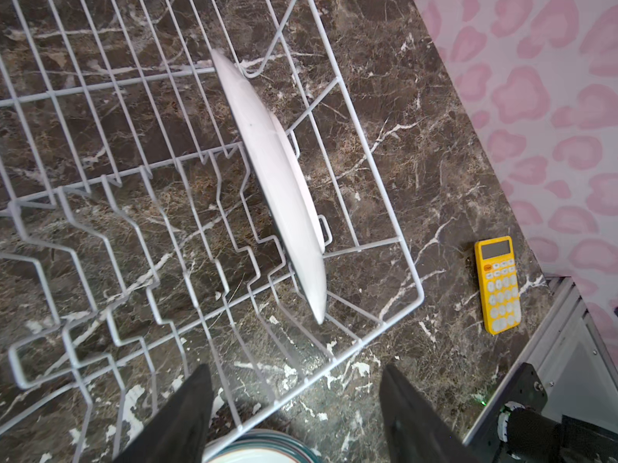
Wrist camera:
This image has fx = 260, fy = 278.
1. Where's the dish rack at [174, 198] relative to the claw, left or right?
Left
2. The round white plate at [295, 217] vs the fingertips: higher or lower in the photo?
Higher
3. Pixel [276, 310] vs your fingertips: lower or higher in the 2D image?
Higher
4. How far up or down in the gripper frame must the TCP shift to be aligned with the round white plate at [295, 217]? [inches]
Up by 1.4 in
